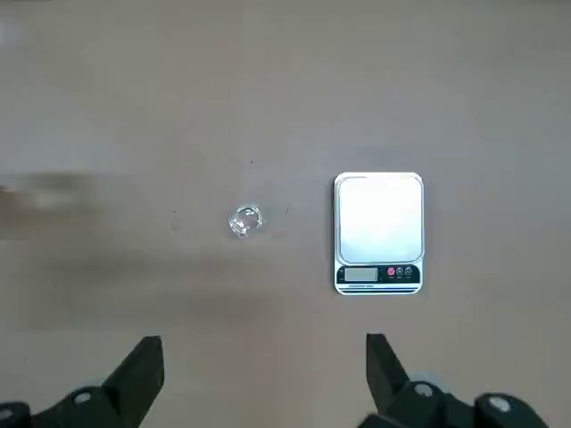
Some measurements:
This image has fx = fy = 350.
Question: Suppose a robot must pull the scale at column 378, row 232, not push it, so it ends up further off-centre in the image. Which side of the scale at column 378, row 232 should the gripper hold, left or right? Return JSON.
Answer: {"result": "right"}

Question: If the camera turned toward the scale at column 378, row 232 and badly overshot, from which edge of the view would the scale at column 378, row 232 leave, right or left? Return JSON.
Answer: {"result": "left"}

